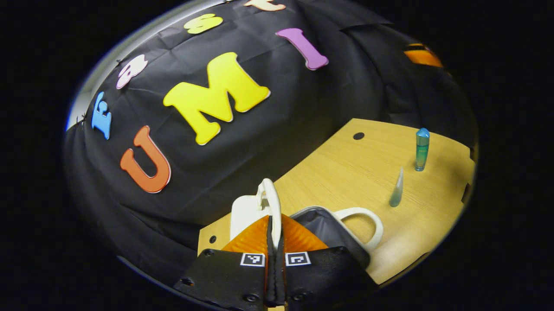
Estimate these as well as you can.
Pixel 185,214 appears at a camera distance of 49.6 cm.
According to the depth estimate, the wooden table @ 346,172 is 40.9 cm from the camera.
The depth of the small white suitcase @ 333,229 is 26.5 cm.
